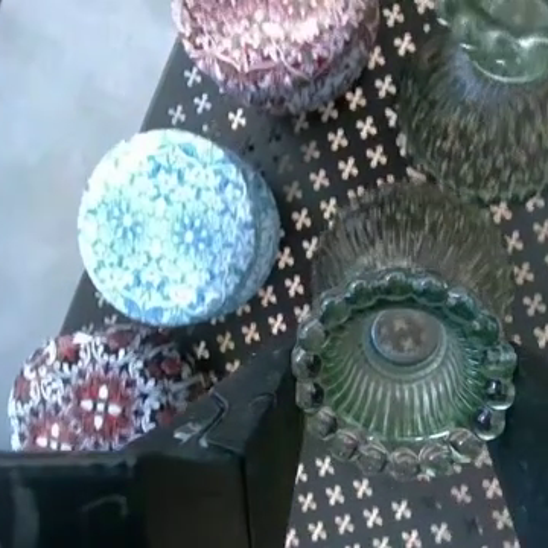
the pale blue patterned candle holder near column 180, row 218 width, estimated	6.1 cm
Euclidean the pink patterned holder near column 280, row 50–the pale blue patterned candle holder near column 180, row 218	5.4 cm
